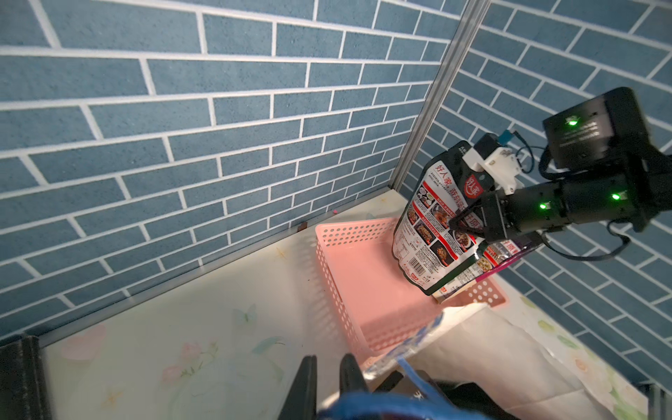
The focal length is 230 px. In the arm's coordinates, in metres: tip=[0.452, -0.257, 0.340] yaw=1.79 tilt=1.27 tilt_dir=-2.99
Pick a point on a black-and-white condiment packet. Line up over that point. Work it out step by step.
Black-and-white condiment packet: at (429, 225)
Going straight down, the gripper lands: below the image
Error right in the image ≈ 0.220 m
Error up in the image ≈ 0.272 m
Image right, in the arm's axes = (cos(yaw), sin(yaw)) = (cos(1.79), sin(1.79)) = (-0.217, 0.976)
Image up, in the arm's axes = (-sin(yaw), cos(yaw)) = (-0.976, -0.217)
Move = error right × image right + error up × image up = 0.220 × (-0.217, 0.976) + 0.272 × (-0.976, -0.217) = (-0.313, 0.156) m
New position = tip + move = (0.452, -0.257) + (-0.313, 0.156) = (0.139, -0.101) m
Length of the move = √((-0.313)² + 0.156²) = 0.350 m
Lined up to begin with (within 0.02 m)? 0.350 ≥ 0.02, so no
